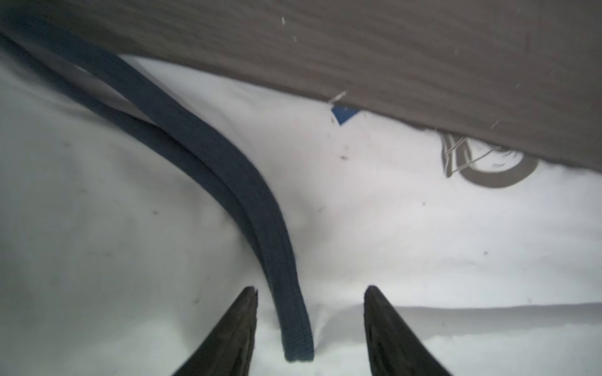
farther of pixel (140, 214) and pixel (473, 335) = pixel (473, 335)
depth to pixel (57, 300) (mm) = 102
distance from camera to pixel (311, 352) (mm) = 125
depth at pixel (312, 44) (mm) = 137
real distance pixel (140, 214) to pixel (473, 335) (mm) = 222
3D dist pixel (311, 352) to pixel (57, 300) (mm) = 133
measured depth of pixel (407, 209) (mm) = 141
